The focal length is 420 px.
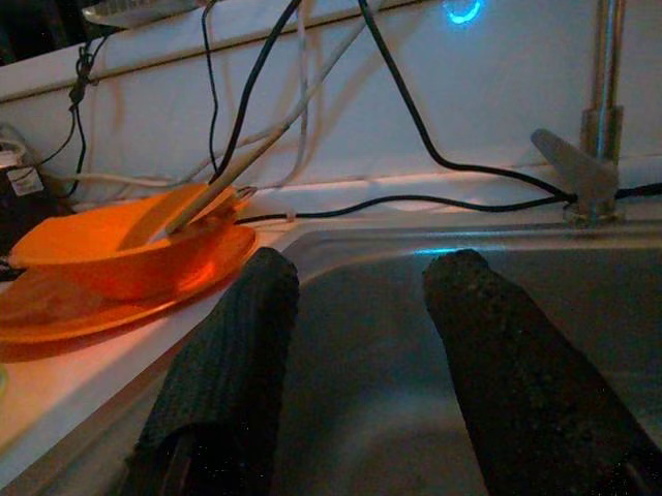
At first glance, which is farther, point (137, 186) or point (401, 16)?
point (137, 186)

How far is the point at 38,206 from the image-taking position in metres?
0.56

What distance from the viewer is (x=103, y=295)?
0.30 meters

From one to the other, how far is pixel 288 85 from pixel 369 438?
0.35m

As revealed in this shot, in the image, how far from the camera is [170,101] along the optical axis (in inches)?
19.08

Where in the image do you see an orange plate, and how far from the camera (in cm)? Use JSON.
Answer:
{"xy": [99, 304], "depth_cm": 31.1}

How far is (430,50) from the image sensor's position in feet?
1.20

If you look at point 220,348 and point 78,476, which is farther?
point 78,476

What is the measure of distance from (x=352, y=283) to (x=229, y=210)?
116mm

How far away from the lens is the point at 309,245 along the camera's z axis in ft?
1.25

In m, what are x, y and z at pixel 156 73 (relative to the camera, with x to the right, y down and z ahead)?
(-0.201, -0.192, 0.481)

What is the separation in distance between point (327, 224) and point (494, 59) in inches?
8.26

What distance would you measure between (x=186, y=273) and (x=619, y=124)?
0.34 metres

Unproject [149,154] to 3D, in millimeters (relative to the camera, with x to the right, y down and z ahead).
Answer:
(-225, -107, 519)

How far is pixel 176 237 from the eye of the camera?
273 millimetres

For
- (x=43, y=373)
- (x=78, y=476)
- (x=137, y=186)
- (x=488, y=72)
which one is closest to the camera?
(x=78, y=476)

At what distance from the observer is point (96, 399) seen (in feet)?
0.70

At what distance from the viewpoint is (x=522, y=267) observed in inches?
12.58
